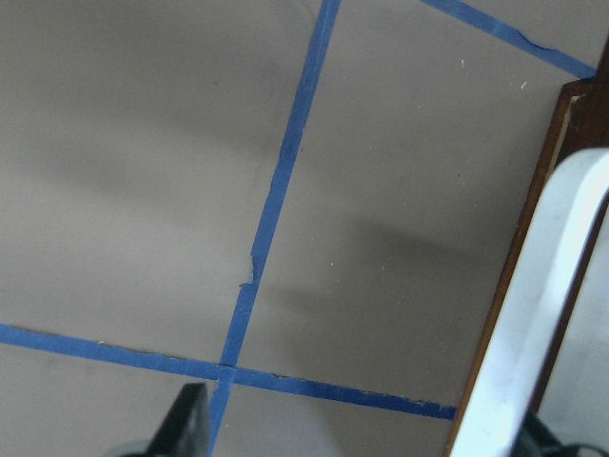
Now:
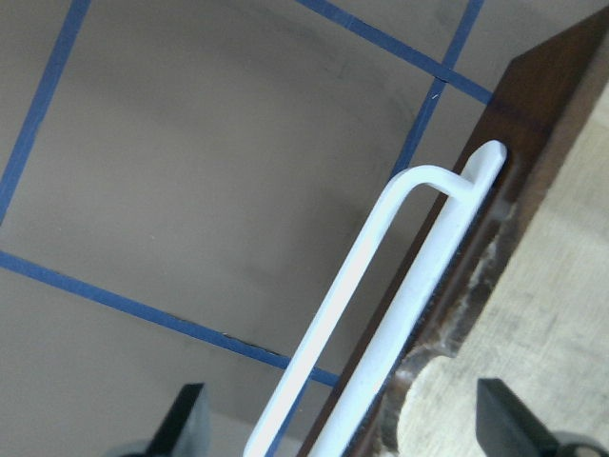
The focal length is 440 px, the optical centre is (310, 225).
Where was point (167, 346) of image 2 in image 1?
[21, 369]
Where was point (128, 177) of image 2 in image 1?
out of view
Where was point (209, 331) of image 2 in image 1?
[78, 341]
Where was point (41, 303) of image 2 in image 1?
out of view
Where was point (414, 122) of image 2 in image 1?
[316, 25]
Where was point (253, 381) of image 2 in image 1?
[153, 398]
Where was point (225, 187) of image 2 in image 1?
[64, 139]
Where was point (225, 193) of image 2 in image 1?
[64, 148]
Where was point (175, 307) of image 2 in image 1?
[21, 315]
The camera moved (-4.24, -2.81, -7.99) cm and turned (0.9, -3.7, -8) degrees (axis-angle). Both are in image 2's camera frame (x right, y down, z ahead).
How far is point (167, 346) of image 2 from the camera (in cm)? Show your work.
Match in image 1: (21, 369)
Lens distortion: small
Without the rotation = (21, 369) rotated by (-0.9, 3.7, 8) degrees = (42, 332)
Parallax in x = 42 - 167 = -125 px
Pixels from centre = 42 - 310 = -268 px
Depth = (focal length * move right - pixels from centre * move ahead) / parallax = (440 * (-4.24) - (-268) * (-7.99)) / (-125) = (-1865.6 - 2141.32) / (-125) = -4006.92 / (-125) = 32.1 cm
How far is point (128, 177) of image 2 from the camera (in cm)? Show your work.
Match in image 1: out of view, so can't triangulate
Estimated depth ~ 29.4 cm
